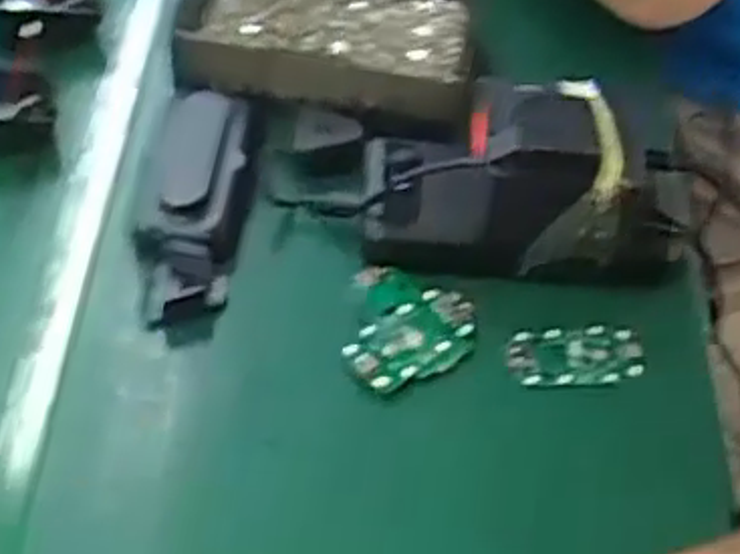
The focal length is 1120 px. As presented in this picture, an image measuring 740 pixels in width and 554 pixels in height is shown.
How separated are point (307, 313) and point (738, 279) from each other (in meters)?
0.496

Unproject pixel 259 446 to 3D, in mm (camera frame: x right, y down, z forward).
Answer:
(-48, 73, 489)

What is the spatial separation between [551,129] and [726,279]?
17.63 inches

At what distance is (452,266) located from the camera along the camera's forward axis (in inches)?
21.70

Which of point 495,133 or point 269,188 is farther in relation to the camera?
point 269,188

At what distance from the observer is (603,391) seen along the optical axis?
20.38 inches

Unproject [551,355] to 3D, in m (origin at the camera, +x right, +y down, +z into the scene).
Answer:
(0.086, 0.037, 0.527)

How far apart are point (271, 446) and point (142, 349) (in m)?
0.079

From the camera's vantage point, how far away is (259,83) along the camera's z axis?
604 mm

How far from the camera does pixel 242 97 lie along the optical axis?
60.2 centimetres

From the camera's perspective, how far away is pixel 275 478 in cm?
48.8

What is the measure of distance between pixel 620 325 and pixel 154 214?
22.9 centimetres

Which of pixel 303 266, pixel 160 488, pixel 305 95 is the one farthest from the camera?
pixel 305 95

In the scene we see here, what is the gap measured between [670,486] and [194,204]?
0.844ft

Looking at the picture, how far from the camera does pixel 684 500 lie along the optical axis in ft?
1.634

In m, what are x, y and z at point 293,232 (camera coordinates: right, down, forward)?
(-0.038, -0.022, 0.559)

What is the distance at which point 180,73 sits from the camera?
59.2 centimetres

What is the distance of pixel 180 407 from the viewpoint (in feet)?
1.637

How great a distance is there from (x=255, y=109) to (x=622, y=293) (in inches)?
8.40

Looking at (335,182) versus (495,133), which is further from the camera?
(335,182)

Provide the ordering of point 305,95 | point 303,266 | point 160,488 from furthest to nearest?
point 305,95 > point 303,266 > point 160,488

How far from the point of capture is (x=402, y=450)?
490mm
